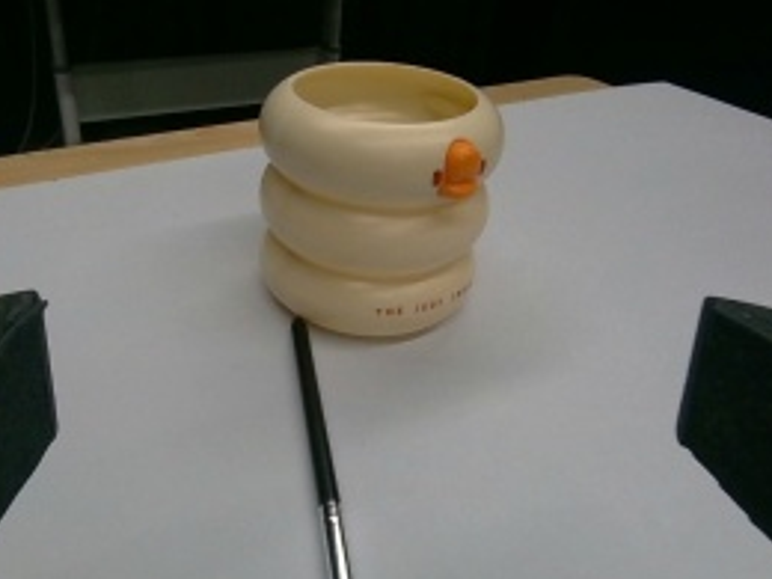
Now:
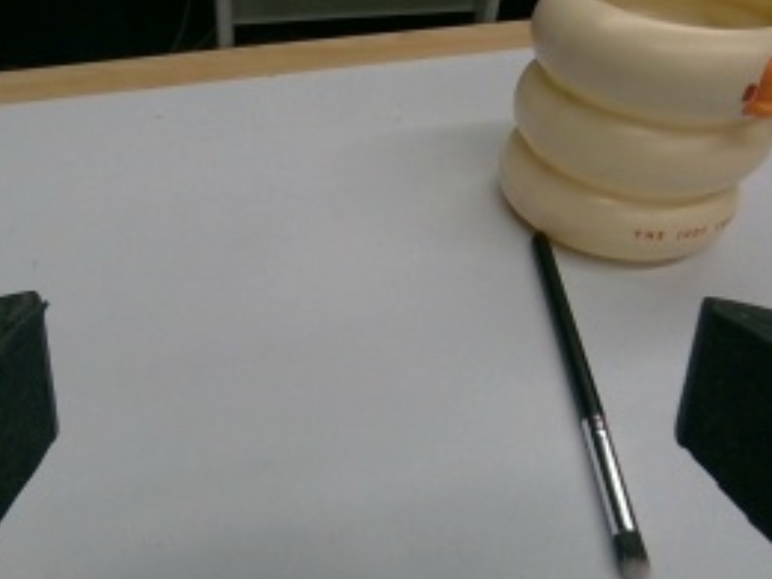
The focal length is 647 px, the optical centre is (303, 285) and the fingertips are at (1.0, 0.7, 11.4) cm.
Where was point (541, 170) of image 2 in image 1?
[288, 260]
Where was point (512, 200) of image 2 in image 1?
[272, 288]
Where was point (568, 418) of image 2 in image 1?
[307, 505]
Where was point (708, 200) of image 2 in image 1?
[438, 274]
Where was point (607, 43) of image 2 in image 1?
[315, 141]
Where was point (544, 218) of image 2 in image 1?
[299, 303]
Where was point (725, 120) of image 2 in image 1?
[427, 202]
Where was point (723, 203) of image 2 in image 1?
[454, 275]
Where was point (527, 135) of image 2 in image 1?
[273, 228]
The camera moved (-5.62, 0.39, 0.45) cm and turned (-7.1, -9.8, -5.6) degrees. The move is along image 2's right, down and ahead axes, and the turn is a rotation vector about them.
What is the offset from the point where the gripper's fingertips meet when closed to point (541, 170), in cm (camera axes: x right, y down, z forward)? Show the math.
In image 1: (288, 260)
Lens distortion: small
Corrected for the turn = (288, 260) rotated by (7.1, 9.8, 5.6) degrees = (406, 182)
Shift in x = 406 - 541 = -135 px
Pixels from centre = 406 - 303 = 103 px
Depth = (focal length * move right - pixels from centre * move ahead) / shift = (647 * (-5.62) - 103 * 0.45) / (-135) = (-3636.14 - 46.35) / (-135) = -3682.49 / (-135) = 27.3 cm
Right of the camera = (x - centre x) * depth / focal length = (541 - 303) * 27.3 / 647 = 10.0 cm
Down from the camera = (y - centre y) * depth / focal length = (170 - 285) * 27.3 / 647 = -4.9 cm
Offset = (right, down, depth) - fingertips = (10.0, -4.9, 27.3) - (1.0, 0.7, 11.4) = (9.0, -5.6, 15.9) cm
Between the fingers? no
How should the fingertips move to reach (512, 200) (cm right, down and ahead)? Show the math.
In image 1: (272, 288)
Lens distortion: small
Corrected for the turn = (272, 288) rotated by (7.1, 9.8, 5.6) degrees = (387, 210)
Shift in x = 387 - 512 = -125 px
Pixels from centre = 387 - 303 = 84 px
Depth = (focal length * move right - pixels from centre * move ahead) / shift = (647 * (-5.62) - 84 * 0.45) / (-125) = (-3636.14 - 37.8) / (-125) = -3673.94 / (-125) = 29.4 cm
Right of the camera = (x - centre x) * depth / focal length = (512 - 303) * 29.4 / 647 = 9.5 cm
Down from the camera = (y - centre y) * depth / focal length = (200 - 285) * 29.4 / 647 = -3.9 cm
Offset = (right, down, depth) - fingertips = (9.5, -3.9, 29.4) - (1.0, 0.7, 11.4) = (8.5, -4.6, 18.0) cm
Between the fingers? no
